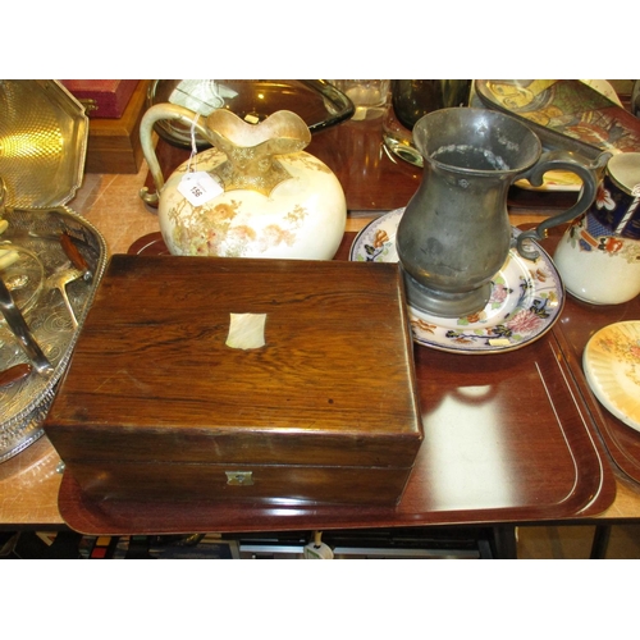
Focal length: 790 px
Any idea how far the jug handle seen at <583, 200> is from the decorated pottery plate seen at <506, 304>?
14.5 centimeters
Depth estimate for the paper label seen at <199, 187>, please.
79.5 centimeters
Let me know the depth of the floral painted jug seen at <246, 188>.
78.7 centimeters
